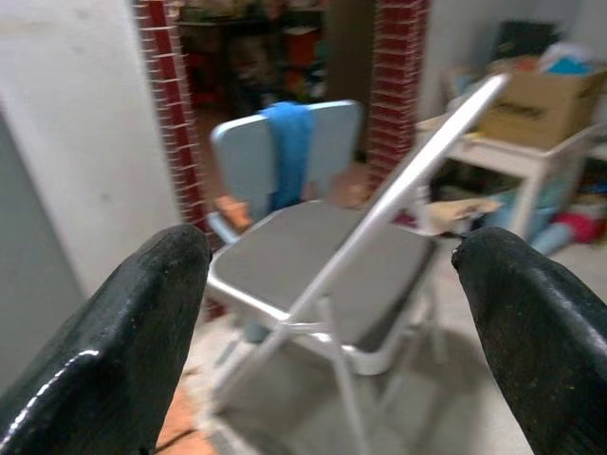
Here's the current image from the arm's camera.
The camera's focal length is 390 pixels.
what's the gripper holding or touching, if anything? nothing, as far as i can see
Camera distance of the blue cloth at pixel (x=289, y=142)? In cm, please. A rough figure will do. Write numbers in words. Eighty-four centimetres.
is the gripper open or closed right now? the gripper is open.
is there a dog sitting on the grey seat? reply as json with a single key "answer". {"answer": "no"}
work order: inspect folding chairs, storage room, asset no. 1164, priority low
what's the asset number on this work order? asset no. 1164
